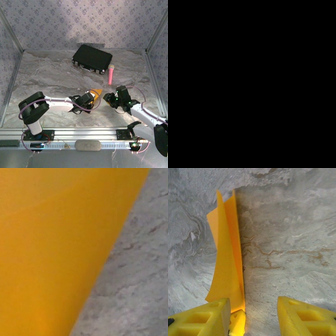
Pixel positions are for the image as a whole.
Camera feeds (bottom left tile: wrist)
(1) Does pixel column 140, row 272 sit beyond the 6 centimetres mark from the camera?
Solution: yes
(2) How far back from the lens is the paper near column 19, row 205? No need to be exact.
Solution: About 9 centimetres from the camera.
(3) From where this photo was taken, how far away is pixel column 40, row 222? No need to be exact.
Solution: Close to 9 centimetres.
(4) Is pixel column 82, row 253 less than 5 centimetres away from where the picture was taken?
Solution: no
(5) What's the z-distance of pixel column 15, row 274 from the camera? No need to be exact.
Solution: Close to 9 centimetres.
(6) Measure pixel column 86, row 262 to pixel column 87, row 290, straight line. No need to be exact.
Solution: Close to 1 centimetre.
